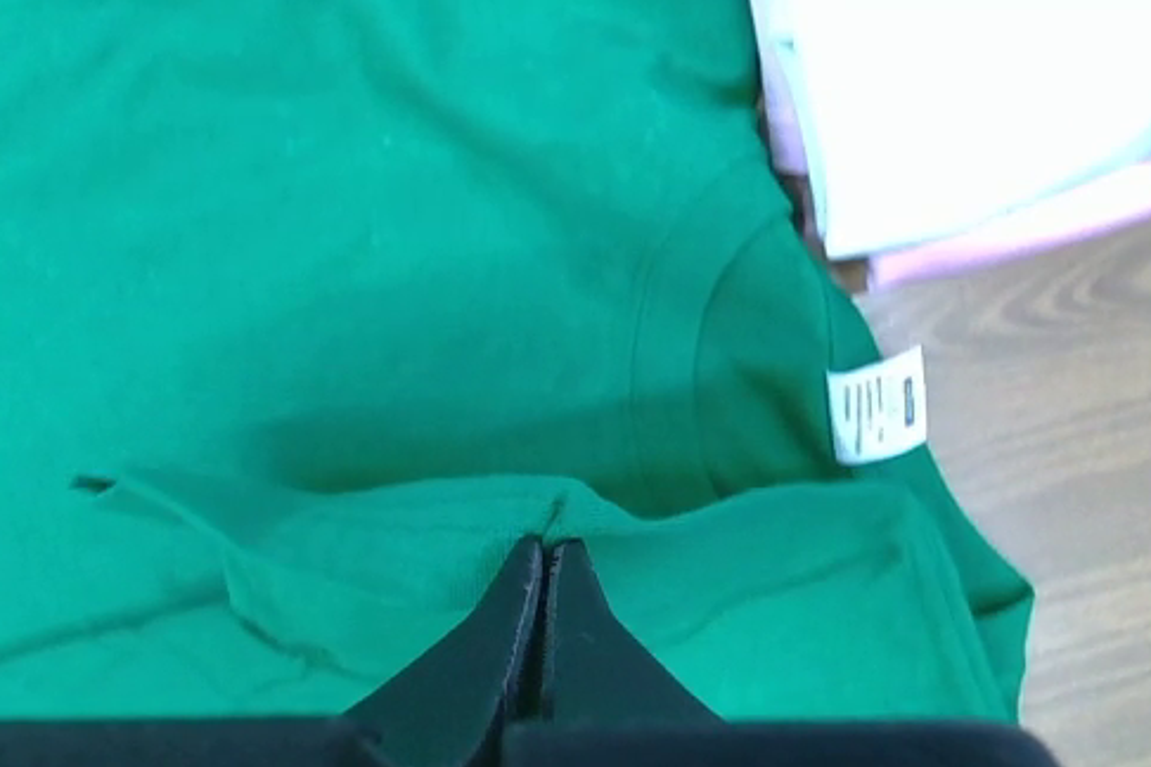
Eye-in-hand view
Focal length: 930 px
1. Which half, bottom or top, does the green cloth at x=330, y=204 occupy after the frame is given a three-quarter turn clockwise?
bottom
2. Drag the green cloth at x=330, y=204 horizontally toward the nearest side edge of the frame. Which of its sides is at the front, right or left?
left
